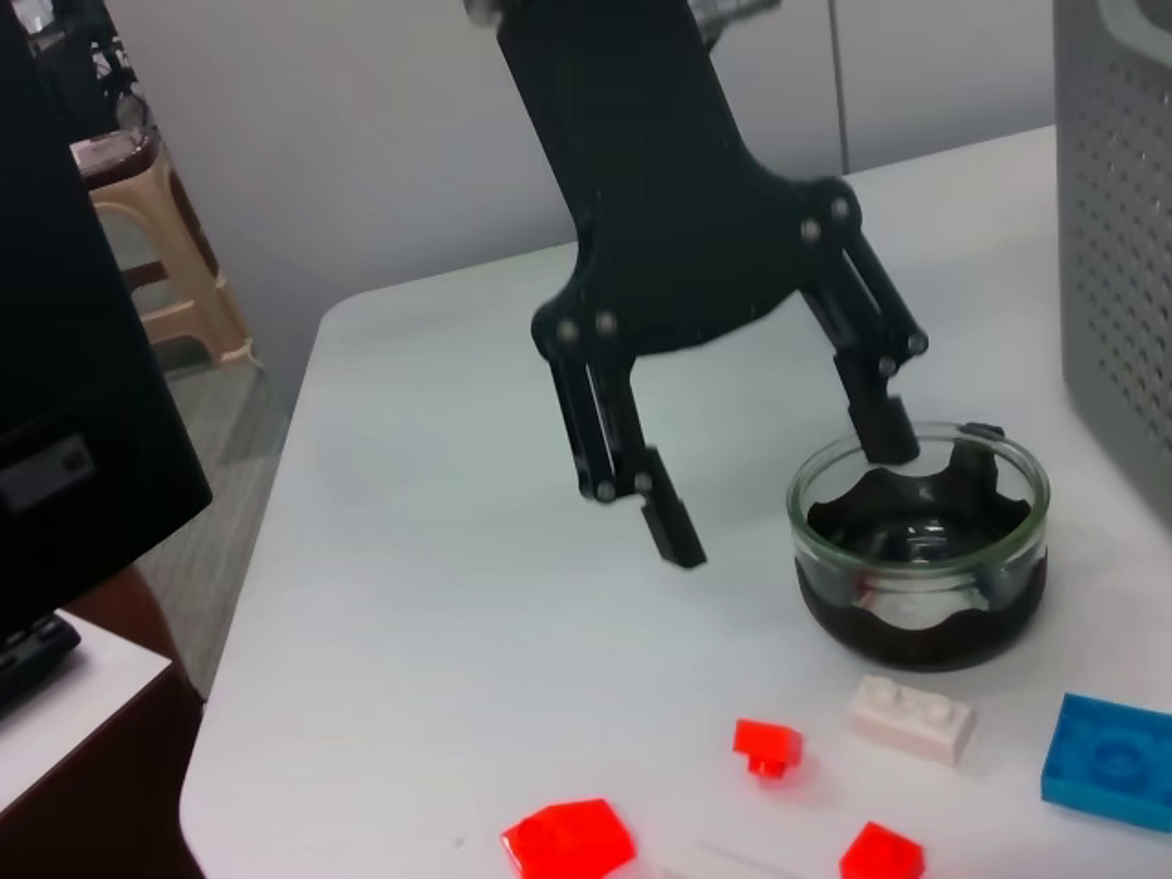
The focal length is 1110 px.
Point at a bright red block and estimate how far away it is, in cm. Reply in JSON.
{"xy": [575, 841], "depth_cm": 29.9}
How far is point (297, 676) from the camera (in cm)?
40.1
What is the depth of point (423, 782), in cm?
34.7
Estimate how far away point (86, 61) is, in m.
3.300
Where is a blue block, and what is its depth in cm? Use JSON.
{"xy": [1108, 760], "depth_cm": 28.9}
